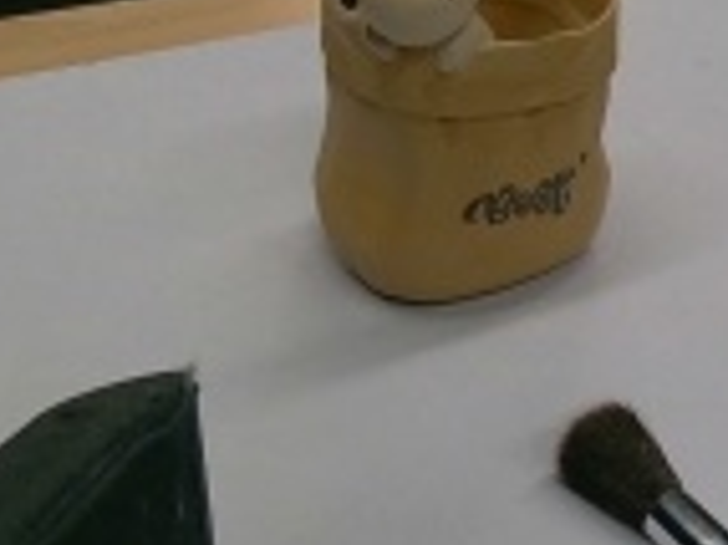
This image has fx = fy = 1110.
Question: Identify the one closer to the camera: point (420, 63) or point (302, 155).
Answer: point (420, 63)

Question: Is point (521, 455) less than 11cm from the camera? Reply YES or NO.
Answer: NO

Question: Find the distance between point (430, 191) and the camera. Report lengths in centimeters. No need to be exact. Digits only.
Answer: 29

Question: Tell me which of point (160, 267) and point (567, 84) is more distant from the lens.
Answer: point (160, 267)

Question: Can you tell if point (343, 318) is more than 20cm away from the camera? Reply YES or NO.
Answer: YES

Question: Please determine how far apart point (420, 63) and point (567, 84) are. Report lengths in centimeters. No need to be exact. Digits only.
Answer: 4

